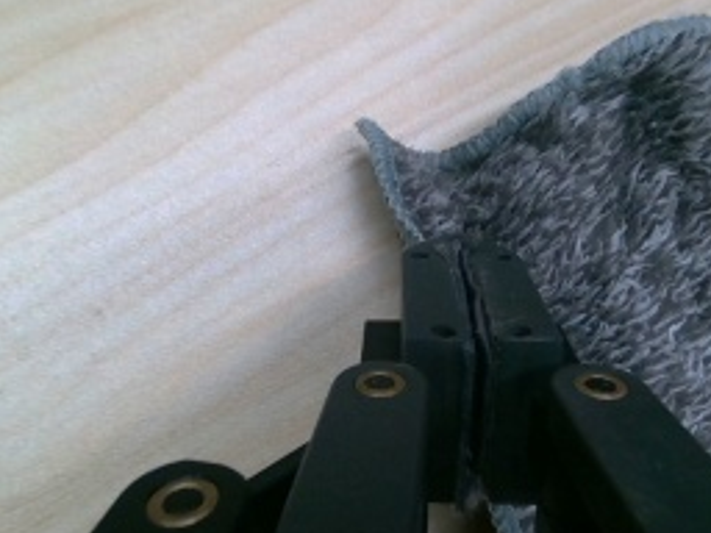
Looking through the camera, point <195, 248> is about 12 centimeters away.
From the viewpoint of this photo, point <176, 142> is 13 centimeters away.
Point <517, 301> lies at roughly 9 centimeters from the camera.
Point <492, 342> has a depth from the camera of 8 centimeters.
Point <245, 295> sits 12 centimeters from the camera.
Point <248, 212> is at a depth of 12 centimeters.
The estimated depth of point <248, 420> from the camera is 11 centimeters.
